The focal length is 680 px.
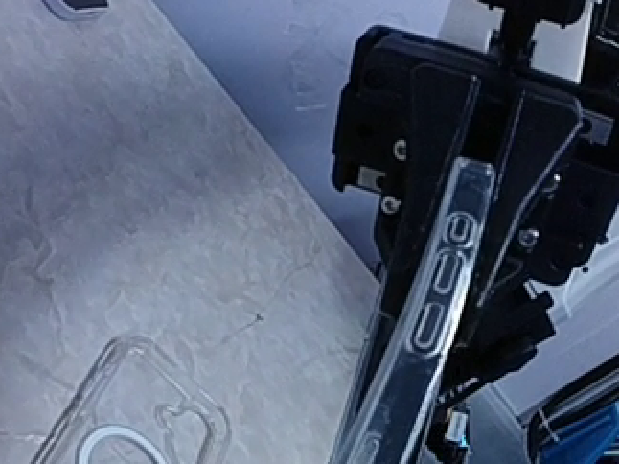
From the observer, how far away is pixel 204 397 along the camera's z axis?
366 millimetres

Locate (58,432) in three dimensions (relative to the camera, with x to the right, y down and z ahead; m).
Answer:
(-0.109, 0.086, 0.271)

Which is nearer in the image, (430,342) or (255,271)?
(430,342)

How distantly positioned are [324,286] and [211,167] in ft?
0.463

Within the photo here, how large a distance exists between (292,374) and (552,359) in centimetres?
44.9

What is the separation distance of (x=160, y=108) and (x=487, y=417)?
1.565ft

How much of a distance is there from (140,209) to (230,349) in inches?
4.18

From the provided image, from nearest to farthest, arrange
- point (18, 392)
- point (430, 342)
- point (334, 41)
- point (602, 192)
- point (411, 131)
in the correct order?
point (430, 342)
point (411, 131)
point (602, 192)
point (18, 392)
point (334, 41)

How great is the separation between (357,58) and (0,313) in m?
0.194

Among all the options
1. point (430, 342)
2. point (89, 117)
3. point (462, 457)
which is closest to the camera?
point (430, 342)

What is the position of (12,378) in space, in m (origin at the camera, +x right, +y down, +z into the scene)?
(-0.128, 0.063, 0.268)

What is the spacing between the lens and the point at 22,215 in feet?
1.089

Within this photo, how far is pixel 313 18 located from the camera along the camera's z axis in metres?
0.698

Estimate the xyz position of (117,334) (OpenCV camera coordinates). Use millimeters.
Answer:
(-100, 53, 341)

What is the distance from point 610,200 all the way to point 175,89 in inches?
17.34

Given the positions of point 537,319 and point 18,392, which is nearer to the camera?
point 18,392

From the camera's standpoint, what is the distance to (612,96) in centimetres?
21.2

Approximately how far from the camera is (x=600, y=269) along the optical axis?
0.497m

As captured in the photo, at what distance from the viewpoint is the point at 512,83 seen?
19.8 centimetres

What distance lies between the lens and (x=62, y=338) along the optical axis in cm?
30.7

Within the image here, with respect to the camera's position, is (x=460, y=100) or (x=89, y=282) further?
(x=89, y=282)

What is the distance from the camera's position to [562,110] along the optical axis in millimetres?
190

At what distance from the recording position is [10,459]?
24.3 cm
